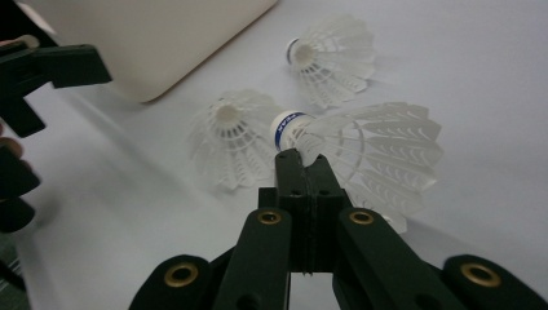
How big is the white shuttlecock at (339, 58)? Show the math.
Physical size ≈ 6.4 cm
Opposite edges: (298, 79), (371, 43)
Size in the image = √((371 − 298)² + (79 − 43)²) = 81 px
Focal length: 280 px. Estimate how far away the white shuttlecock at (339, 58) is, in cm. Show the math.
Distance = focal length × physical size / size in the image = 280 × 6.4 / 81 = 22.1 cm
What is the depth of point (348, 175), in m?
0.140
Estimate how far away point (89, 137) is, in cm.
29.2
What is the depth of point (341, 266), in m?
0.072
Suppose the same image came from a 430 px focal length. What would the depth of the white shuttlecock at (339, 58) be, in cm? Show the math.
Distance = focal length × physical size / size in the image = 430 × 6.4 / 81 = 34.0 cm
